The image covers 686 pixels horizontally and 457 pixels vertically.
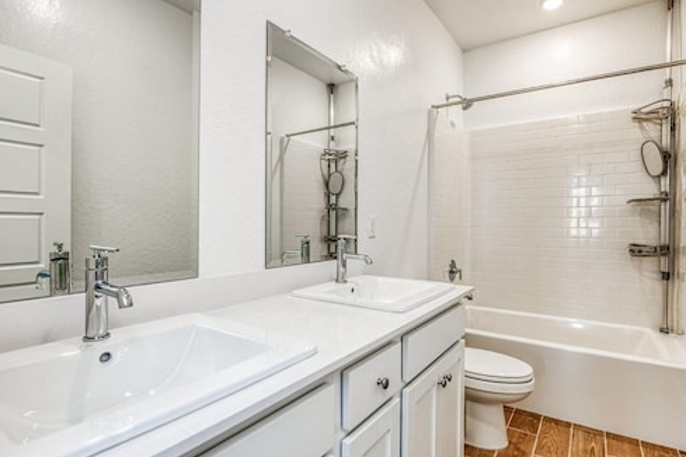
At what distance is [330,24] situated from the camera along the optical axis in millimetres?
1650

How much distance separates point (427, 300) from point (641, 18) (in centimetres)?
283

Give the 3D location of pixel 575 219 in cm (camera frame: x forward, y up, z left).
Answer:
(278, 7, -177)

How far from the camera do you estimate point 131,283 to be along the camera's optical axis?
0.96m

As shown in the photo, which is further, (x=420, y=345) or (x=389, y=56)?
(x=389, y=56)

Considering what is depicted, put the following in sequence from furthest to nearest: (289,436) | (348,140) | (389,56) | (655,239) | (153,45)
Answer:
(655,239) > (389,56) > (348,140) > (153,45) > (289,436)

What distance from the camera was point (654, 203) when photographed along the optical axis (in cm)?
249

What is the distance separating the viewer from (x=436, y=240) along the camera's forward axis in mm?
2619

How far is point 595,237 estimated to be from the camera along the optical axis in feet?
8.90

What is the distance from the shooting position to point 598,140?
106 inches

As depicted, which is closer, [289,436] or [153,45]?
[289,436]

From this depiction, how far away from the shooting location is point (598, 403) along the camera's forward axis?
6.74ft

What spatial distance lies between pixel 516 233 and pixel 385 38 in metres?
1.89

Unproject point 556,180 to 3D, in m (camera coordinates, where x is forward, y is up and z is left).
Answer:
(2.85, 0.38, -1.66)

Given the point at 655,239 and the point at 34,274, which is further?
the point at 655,239

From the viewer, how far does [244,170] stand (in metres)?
1.24

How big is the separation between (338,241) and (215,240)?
57 cm

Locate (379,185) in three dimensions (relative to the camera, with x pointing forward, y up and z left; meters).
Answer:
(2.02, 0.23, -0.20)

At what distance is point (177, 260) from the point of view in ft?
3.49

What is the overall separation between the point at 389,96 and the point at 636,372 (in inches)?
79.1

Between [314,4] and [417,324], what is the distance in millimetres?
1346

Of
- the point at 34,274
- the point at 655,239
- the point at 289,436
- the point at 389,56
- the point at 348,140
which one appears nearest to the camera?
the point at 289,436

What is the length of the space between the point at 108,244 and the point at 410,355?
850mm
